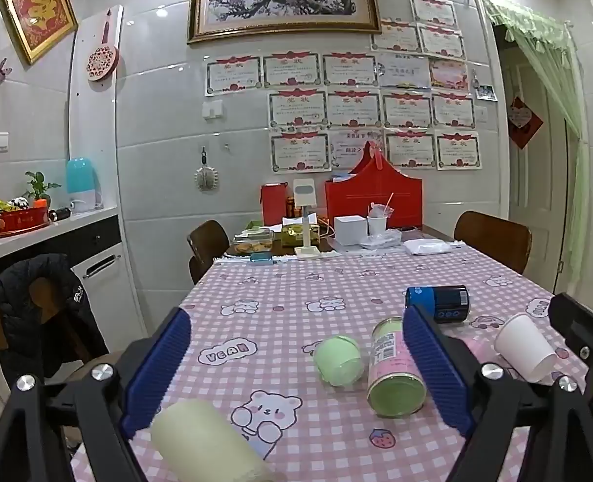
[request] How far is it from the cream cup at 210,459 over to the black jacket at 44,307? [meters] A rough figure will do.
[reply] 0.9
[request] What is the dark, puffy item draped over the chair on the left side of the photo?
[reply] A black jacket
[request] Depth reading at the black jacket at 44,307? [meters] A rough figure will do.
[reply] 0.7
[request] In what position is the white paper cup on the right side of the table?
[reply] The white paper cup is lying on its side.
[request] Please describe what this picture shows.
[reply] The picture shows a robotic gripper in front of a table with a pink and white checked cloth, on which cups, cans and other items rest, in a room with many certificates displayed on the wall.
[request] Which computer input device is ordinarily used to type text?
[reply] A keyboard
